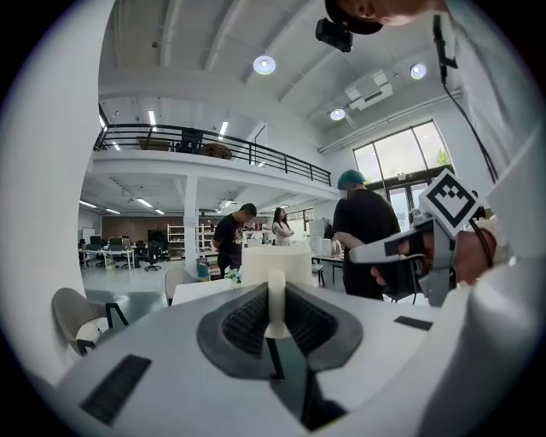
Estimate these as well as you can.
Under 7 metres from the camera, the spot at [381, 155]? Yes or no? yes
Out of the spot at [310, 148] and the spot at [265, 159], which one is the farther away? the spot at [310, 148]
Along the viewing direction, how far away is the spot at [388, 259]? 0.15 metres
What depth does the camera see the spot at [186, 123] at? 4.23 metres
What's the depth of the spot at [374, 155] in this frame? 4.25 metres
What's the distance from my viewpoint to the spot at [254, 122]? 4.75 metres
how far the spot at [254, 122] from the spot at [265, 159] 2.68 metres
